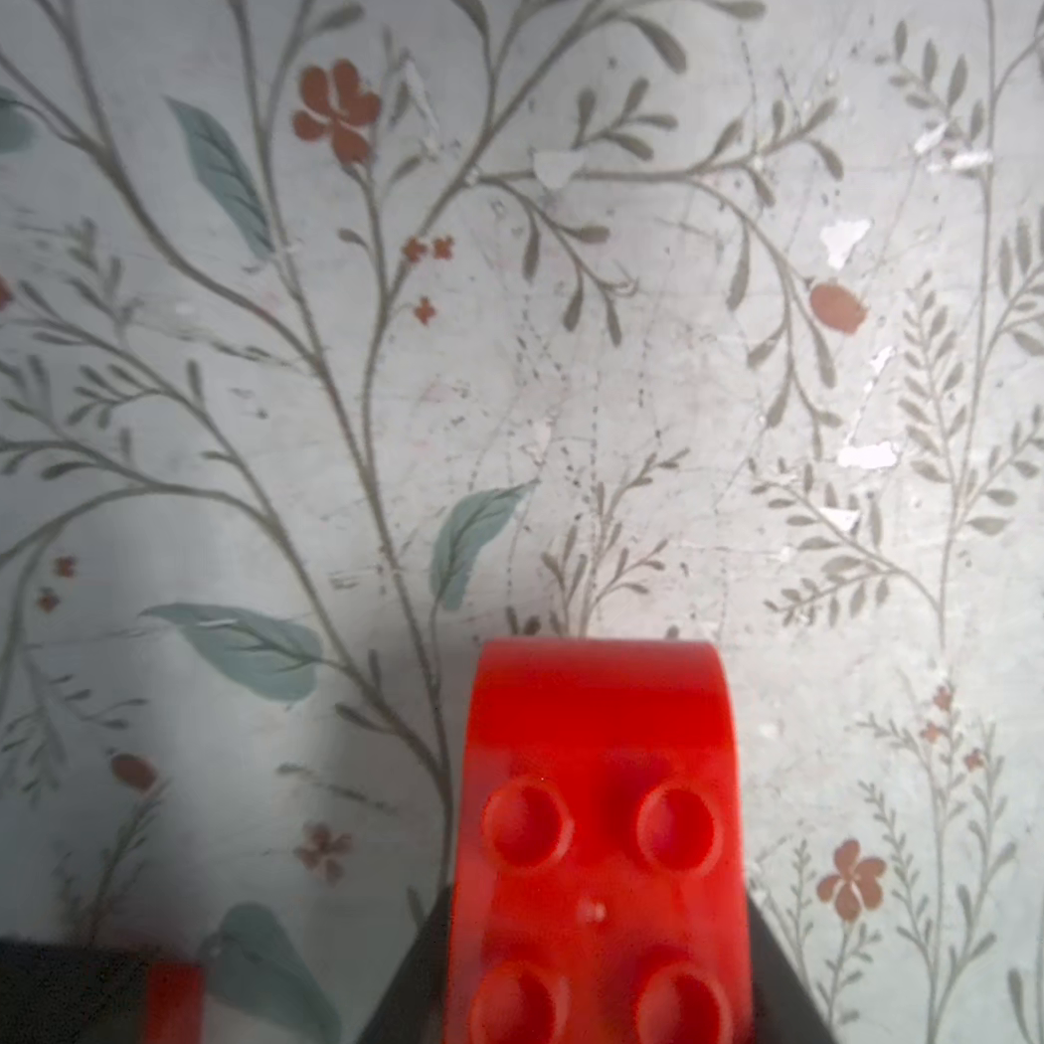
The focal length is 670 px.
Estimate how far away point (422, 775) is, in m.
0.125
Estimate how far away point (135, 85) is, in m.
0.114
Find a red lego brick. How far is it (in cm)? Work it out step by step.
Pixel: (600, 900)
Edges: (455, 870), (742, 875)
Apparent size = sqrt((742 - 455)^2 + (875 - 870)^2) = 287 px
Physical size: about 3.1 cm
Depth = focal length * physical size / apparent size = 670 * 3.1 / 287 = 7.2 cm
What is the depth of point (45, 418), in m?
0.118
